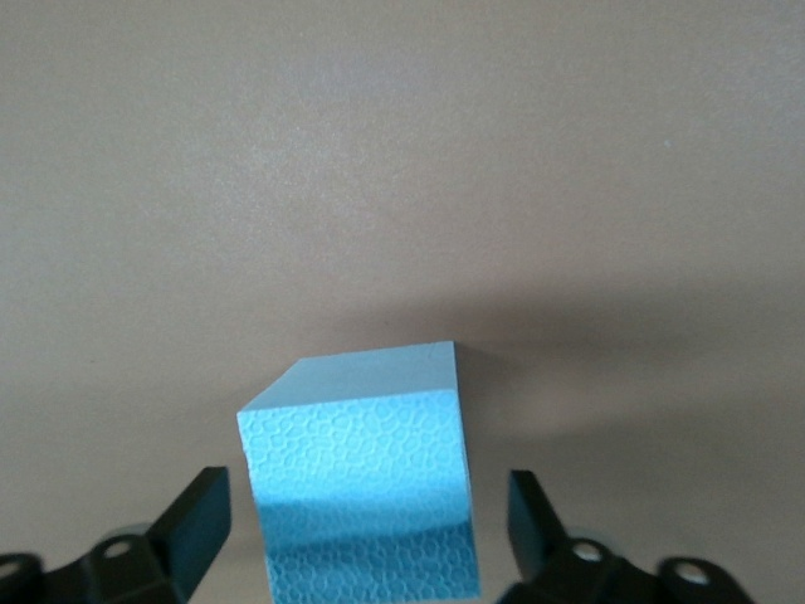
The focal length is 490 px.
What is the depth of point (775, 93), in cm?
16.7
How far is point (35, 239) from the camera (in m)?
0.194
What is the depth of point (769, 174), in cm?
17.1
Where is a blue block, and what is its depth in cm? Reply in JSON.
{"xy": [354, 439], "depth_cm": 12.5}
